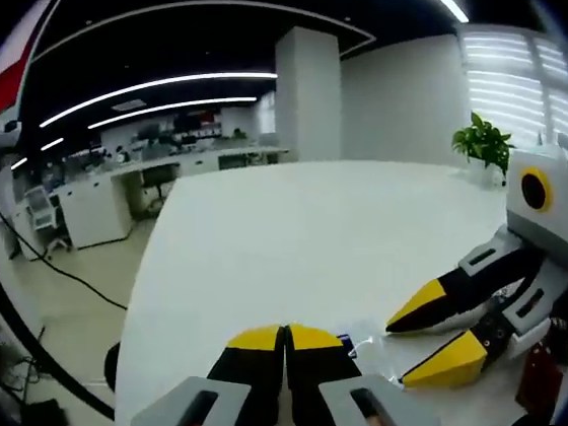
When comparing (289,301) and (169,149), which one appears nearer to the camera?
(289,301)

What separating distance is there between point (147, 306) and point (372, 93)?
3.489 meters

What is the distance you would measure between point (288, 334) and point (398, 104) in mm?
3135

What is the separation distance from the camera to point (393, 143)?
8.550ft

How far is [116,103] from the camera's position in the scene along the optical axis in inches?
132.60

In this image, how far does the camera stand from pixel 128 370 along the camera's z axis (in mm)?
81

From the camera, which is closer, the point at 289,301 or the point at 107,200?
the point at 289,301

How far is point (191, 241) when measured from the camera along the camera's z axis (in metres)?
0.256

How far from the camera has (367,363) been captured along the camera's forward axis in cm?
9.8

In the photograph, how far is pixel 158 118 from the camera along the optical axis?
4131mm

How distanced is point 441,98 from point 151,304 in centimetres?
291.4

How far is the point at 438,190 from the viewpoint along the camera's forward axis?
525mm

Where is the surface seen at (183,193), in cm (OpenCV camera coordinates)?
(-26.1, -5.4, 51.3)

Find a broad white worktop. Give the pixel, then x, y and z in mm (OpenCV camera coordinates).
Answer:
(281, 234), at (-3, 27, 270)

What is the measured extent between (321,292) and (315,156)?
2667 millimetres

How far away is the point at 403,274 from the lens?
18.0 cm

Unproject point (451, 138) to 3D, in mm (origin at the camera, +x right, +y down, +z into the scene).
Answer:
(1907, -889, 1788)

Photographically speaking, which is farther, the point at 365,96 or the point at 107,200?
the point at 365,96
